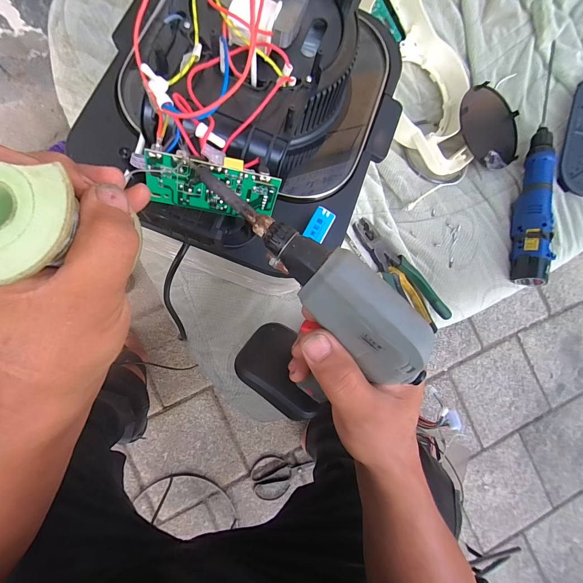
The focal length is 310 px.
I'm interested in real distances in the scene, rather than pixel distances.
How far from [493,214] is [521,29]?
13.05 inches

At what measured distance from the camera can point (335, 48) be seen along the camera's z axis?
0.899 feet

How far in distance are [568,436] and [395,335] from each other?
1.117 meters

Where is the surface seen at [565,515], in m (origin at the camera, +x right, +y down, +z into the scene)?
(0.802, 0.656, 0.909)

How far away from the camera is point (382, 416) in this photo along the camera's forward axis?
0.658 feet

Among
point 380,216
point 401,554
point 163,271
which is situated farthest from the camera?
point 380,216

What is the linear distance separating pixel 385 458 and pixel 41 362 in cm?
21.6

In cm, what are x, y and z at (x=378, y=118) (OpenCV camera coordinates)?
(9.5, -18.9, 33.9)

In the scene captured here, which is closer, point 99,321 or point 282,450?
point 99,321

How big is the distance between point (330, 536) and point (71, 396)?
390 millimetres

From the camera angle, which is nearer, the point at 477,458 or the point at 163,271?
the point at 163,271

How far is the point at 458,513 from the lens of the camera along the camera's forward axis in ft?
1.206

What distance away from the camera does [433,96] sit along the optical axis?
1.813 feet

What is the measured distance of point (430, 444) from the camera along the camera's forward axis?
75.3 centimetres

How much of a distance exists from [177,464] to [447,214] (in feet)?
2.776

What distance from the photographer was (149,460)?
79.2 centimetres

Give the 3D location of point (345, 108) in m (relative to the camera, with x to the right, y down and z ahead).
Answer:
(0.058, -0.196, 0.332)

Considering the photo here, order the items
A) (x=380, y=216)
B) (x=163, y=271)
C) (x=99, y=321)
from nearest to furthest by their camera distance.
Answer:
(x=99, y=321) < (x=163, y=271) < (x=380, y=216)

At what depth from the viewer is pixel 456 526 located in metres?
0.363

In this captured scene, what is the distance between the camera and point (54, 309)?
0.148 meters

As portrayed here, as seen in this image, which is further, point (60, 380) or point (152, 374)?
point (152, 374)

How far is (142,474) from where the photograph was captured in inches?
30.99

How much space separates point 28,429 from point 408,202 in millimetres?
533
